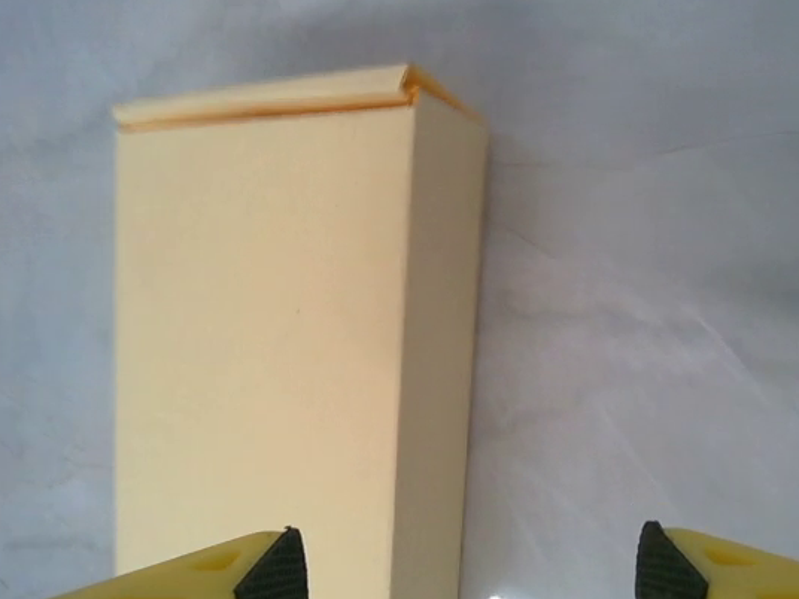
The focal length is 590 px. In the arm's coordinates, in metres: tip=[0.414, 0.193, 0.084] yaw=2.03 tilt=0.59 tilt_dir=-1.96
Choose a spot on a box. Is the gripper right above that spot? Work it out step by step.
Box: pixel (298, 227)
Going straight down, the gripper lands at: (578, 461)
Offset right in the image ≈ -0.059 m
Offset up in the image ≈ 0.063 m
Image right, in the arm's axes = (cos(yaw), sin(yaw)) = (cos(2.03), sin(2.03)) = (-0.443, 0.896)
Image up, in the arm's axes = (-sin(yaw), cos(yaw)) = (-0.896, -0.443)
Move = offset right * image right + offset up * image up = -0.059 * (-0.443, 0.896) + 0.063 * (-0.896, -0.443) = (-0.030, -0.081) m
Goal = tip + move = (0.414, 0.193) + (-0.030, -0.081) = (0.384, 0.112) m
Length of the move = sqrt((-0.030)^2 + (-0.081)^2) = 0.086 m
Lined up (within 0.02 m)? 0.086 >= 0.02, so no
